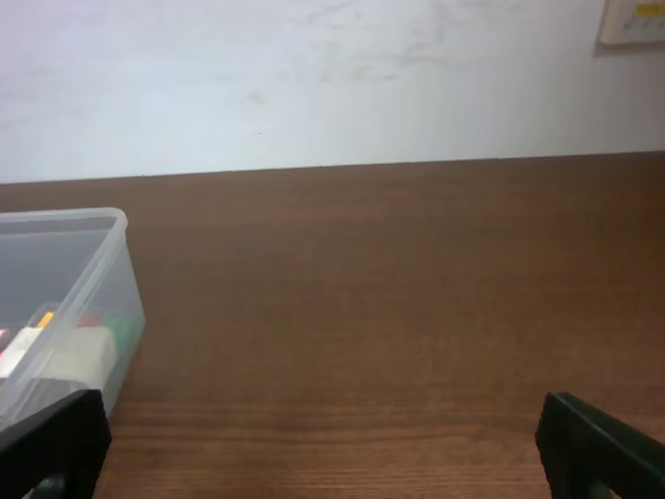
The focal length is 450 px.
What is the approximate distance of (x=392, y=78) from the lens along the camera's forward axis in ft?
1.833

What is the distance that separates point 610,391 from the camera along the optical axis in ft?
0.968

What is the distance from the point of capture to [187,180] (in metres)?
0.599

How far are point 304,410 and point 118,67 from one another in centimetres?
48.9

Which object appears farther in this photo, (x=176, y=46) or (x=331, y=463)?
(x=176, y=46)

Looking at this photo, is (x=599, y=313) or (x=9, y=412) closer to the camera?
(x=9, y=412)

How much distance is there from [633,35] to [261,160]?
0.478 meters

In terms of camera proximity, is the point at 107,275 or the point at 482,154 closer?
the point at 107,275

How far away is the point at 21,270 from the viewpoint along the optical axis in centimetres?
33.9

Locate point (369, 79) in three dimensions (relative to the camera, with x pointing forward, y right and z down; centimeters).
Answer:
(55.9, 4.5, -21.1)

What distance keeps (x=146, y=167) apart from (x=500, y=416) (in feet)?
1.782

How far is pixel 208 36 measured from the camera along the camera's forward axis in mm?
531

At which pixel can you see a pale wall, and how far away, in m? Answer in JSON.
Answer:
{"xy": [293, 83], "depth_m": 0.561}

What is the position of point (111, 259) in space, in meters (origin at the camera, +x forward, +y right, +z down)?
(0.287, -0.144, 0.007)

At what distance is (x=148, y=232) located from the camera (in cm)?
48.8

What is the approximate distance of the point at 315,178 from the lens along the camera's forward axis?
59.1 cm

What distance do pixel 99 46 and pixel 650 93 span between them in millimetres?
691

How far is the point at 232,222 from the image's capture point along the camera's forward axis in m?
0.499
